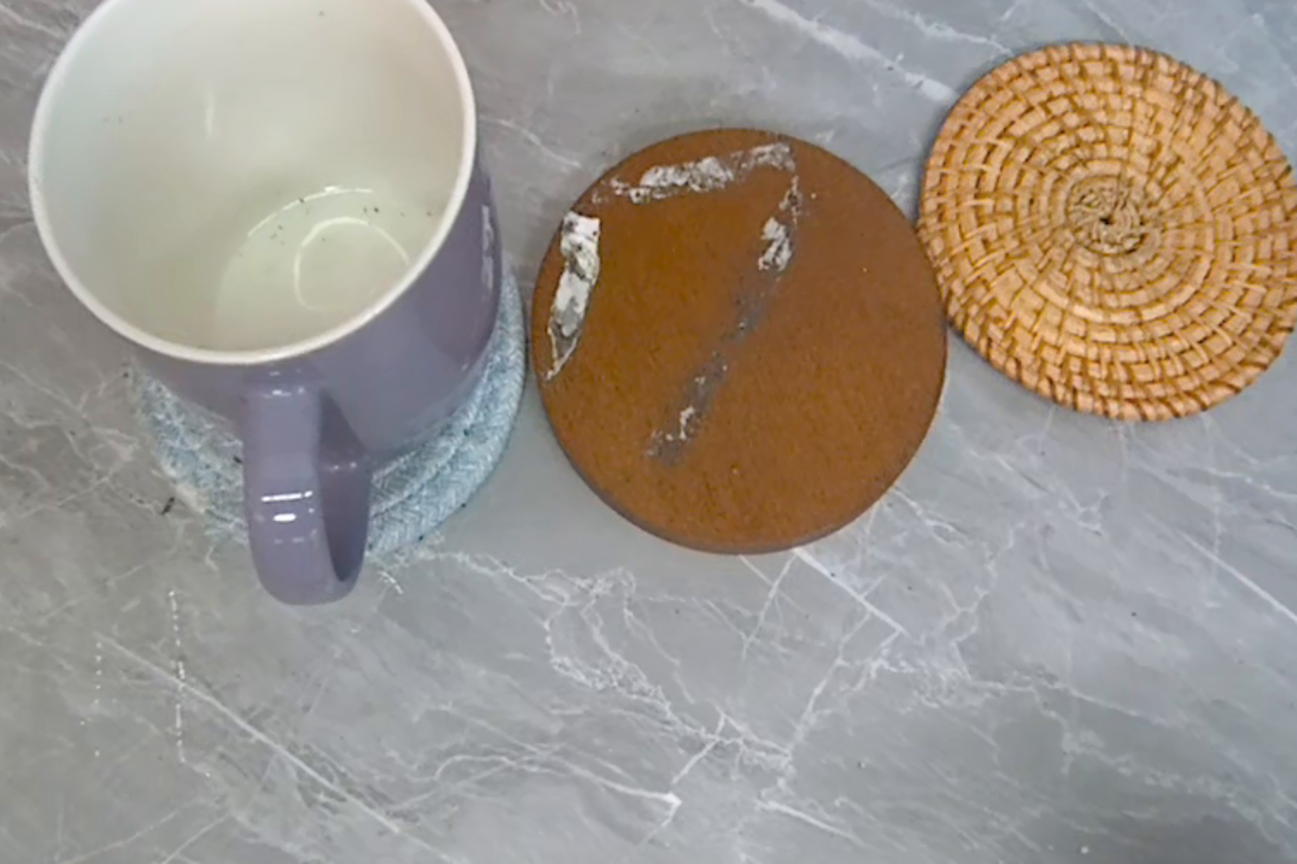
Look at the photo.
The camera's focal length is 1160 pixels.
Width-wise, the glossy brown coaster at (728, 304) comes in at 11 cm.
